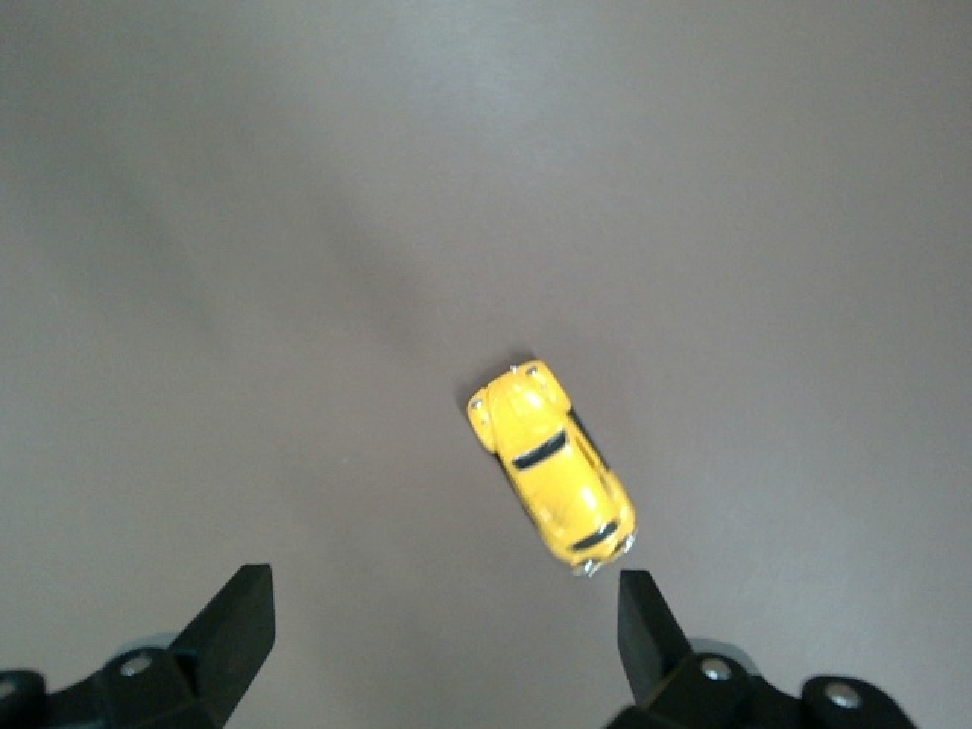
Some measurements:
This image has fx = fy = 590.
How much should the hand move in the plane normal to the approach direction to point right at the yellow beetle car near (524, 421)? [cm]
right by 2.8 cm / up by 2.2 cm
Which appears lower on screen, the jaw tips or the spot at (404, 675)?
the spot at (404, 675)
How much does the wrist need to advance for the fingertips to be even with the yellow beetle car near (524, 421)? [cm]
about 11.1 cm
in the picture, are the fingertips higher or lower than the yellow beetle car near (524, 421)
lower
